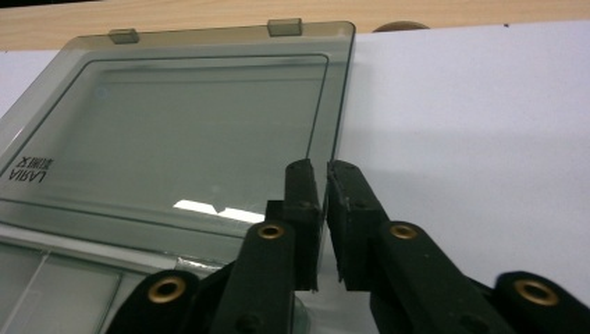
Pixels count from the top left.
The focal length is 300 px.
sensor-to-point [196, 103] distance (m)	0.192
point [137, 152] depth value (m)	0.184
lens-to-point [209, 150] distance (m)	0.172
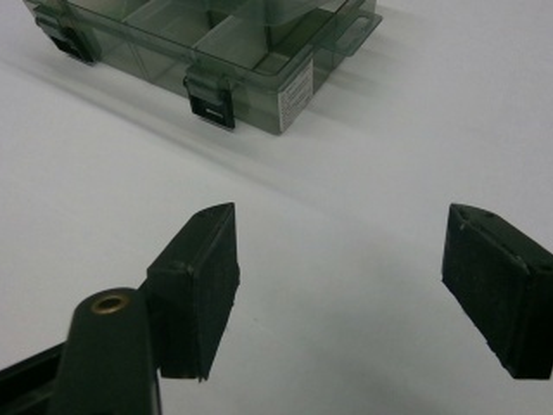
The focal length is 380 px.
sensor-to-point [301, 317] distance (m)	0.156
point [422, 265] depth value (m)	0.163
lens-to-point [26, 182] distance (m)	0.206
